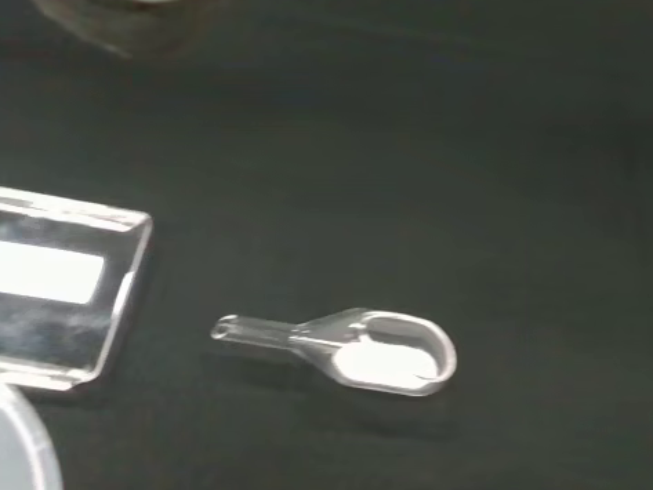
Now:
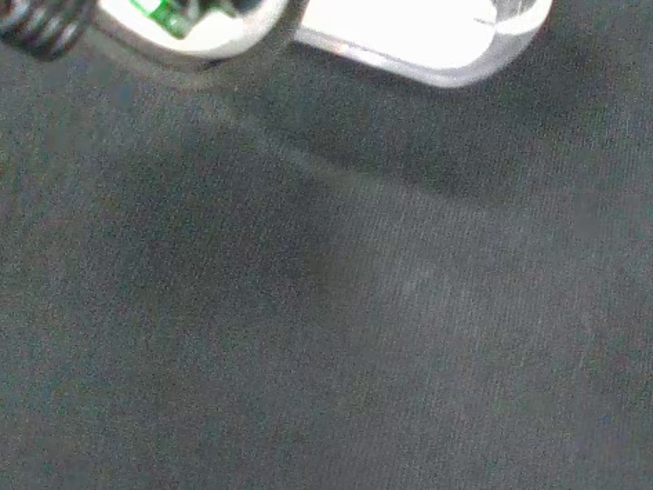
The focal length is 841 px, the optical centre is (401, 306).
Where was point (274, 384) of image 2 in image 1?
out of view
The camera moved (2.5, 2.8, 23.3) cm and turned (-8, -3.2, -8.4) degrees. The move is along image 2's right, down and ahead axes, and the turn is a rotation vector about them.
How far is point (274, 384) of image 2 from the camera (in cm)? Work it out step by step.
Match in image 1: out of view, so can't triangulate
Depth by eye ≈ 12.2 cm
